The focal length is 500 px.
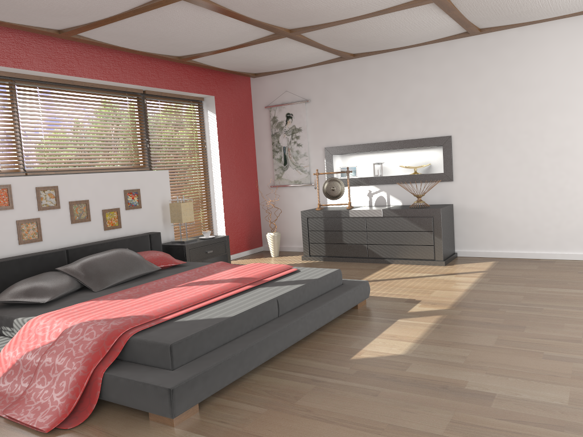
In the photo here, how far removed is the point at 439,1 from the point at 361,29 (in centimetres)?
80

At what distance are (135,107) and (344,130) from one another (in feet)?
8.22

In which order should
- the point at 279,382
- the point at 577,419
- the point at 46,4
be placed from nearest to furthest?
the point at 577,419, the point at 279,382, the point at 46,4

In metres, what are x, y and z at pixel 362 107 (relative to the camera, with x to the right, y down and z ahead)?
(0.87, -1.35, 6.17)

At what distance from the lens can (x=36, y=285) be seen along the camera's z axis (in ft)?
11.4

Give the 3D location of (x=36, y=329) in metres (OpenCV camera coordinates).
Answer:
(-1.45, 0.63, 2.87)

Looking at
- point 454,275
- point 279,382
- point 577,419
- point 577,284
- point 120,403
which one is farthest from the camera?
point 454,275

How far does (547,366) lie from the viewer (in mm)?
2603

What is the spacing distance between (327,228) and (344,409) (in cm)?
377

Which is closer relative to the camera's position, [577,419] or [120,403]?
[577,419]

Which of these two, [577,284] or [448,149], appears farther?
[448,149]

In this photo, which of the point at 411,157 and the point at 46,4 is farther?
the point at 411,157

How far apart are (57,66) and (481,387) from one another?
14.0 ft

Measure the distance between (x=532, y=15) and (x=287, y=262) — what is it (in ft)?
11.8

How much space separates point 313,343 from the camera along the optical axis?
318cm

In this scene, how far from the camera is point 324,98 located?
642 cm

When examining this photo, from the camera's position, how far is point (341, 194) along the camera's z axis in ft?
20.0

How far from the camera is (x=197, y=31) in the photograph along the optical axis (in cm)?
428

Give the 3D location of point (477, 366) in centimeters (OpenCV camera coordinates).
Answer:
(99, 78, 267)

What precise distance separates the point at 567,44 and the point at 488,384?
399 centimetres

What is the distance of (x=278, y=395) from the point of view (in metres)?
2.49

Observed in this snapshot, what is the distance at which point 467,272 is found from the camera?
4.92 metres

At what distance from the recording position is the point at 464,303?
3.85m
